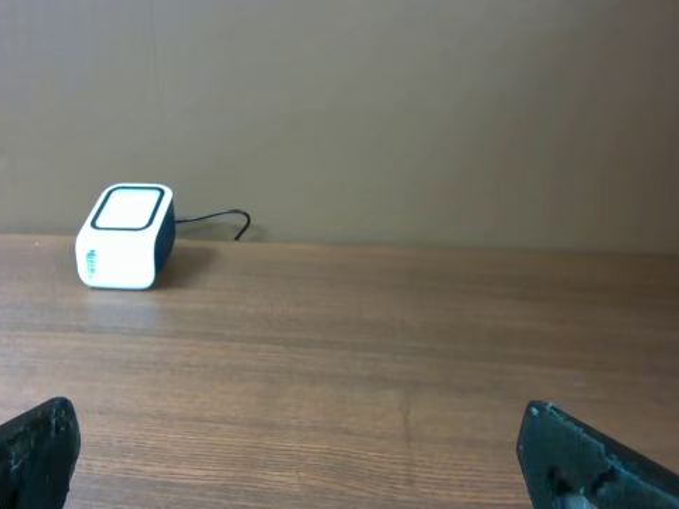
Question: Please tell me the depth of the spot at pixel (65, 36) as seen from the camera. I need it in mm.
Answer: Roughly 525 mm.

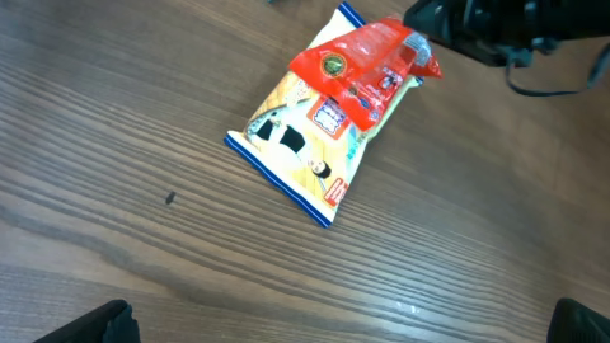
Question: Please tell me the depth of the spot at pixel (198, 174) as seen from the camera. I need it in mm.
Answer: Roughly 407 mm.

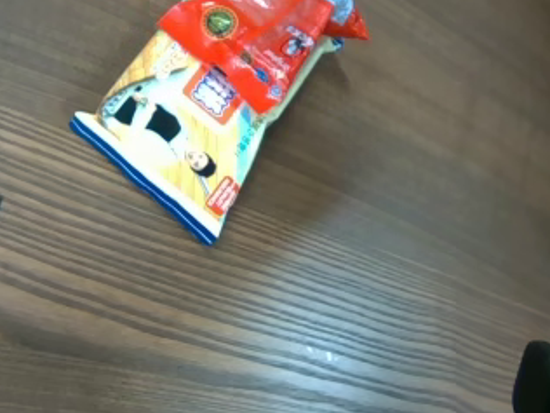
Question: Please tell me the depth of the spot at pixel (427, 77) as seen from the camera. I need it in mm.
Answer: Roughly 605 mm.

